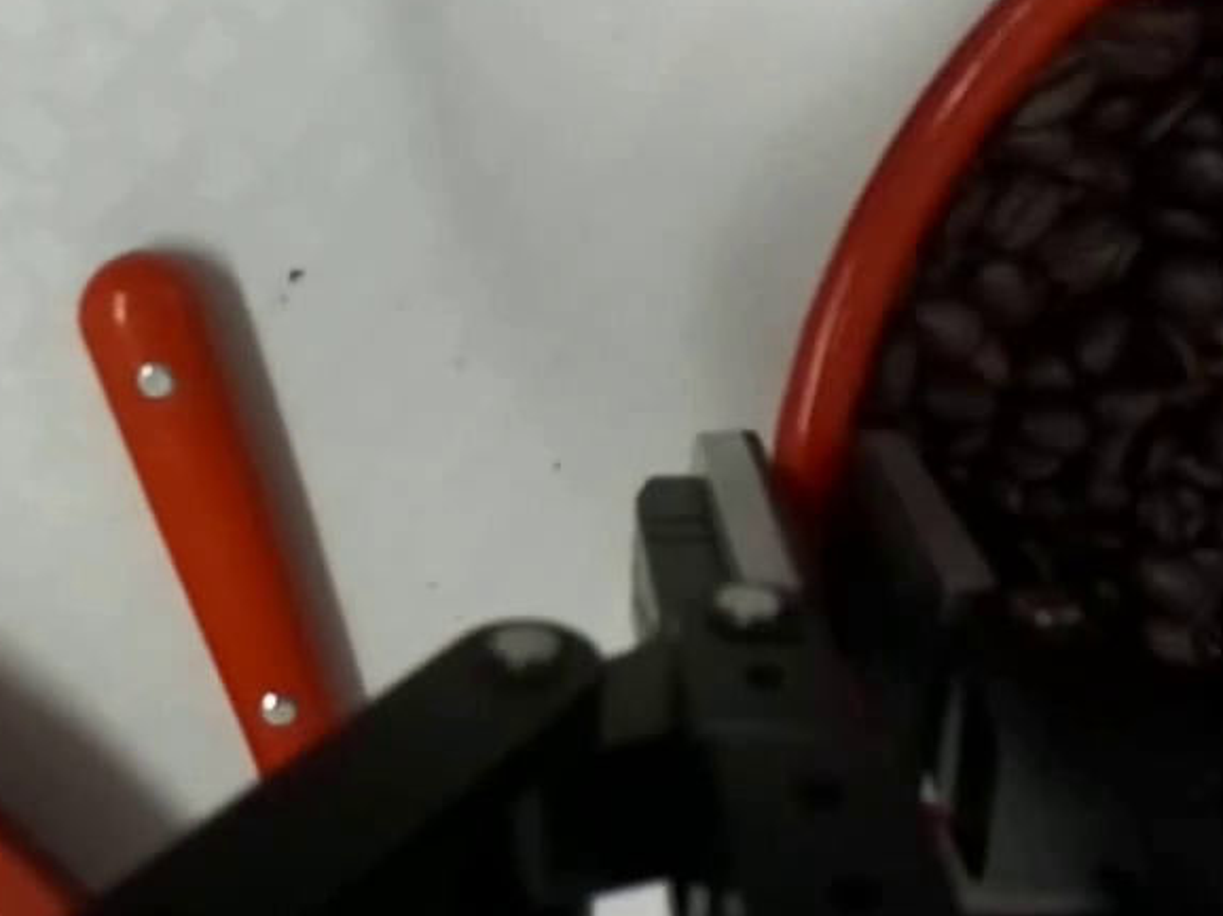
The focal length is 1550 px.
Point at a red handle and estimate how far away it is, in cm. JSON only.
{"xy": [138, 312], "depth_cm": 20.6}
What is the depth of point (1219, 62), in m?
0.19
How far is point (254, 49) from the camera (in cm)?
20.9
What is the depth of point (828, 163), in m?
0.21
